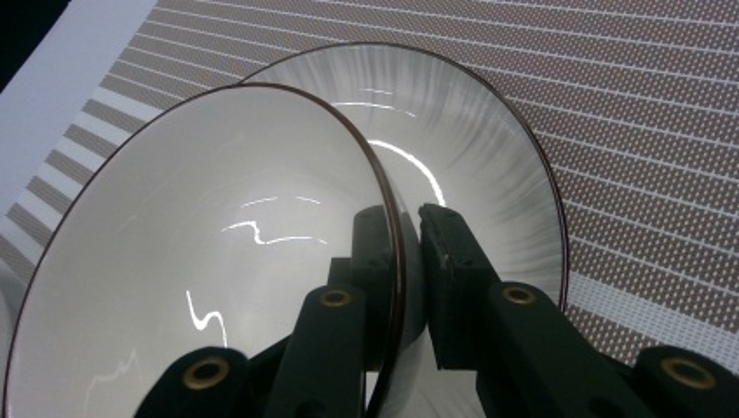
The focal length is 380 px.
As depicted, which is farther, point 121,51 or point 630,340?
point 121,51

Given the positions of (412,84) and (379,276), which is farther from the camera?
(412,84)

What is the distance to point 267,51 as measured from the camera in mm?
233

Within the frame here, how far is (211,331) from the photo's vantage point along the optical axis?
0.500 ft

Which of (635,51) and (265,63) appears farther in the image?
(265,63)

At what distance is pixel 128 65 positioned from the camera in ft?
0.924

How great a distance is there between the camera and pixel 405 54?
15.7 cm

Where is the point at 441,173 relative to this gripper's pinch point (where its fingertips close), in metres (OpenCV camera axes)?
(0.021, -0.021, 0.045)

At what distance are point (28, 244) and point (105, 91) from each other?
0.119 metres

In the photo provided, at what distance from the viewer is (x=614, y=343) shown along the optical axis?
125mm

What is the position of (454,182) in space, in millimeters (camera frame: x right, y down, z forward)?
(34, -11, 153)

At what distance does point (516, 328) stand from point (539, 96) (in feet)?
0.439

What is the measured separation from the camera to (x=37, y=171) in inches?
10.76

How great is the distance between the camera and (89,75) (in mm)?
295

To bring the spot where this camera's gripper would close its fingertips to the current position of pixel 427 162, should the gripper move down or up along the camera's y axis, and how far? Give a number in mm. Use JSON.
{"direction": "up", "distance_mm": 26}

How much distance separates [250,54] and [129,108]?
0.323ft

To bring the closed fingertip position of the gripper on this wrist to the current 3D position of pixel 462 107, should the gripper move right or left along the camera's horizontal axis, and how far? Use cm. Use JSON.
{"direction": "right", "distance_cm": 2.8}

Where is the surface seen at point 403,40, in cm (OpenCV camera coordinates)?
(1.8, -8.9, 20.0)

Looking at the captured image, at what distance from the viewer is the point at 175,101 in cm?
24.6

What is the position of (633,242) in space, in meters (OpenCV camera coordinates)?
(0.094, 0.012, 0.133)

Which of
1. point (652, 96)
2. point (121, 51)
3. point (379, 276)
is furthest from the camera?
point (121, 51)

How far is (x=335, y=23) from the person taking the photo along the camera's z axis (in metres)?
0.222

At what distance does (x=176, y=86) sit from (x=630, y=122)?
0.258 meters

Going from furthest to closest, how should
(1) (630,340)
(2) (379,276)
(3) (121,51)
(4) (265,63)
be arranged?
(3) (121,51)
(4) (265,63)
(1) (630,340)
(2) (379,276)

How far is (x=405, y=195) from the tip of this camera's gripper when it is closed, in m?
0.052

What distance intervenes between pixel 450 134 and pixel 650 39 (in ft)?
0.307
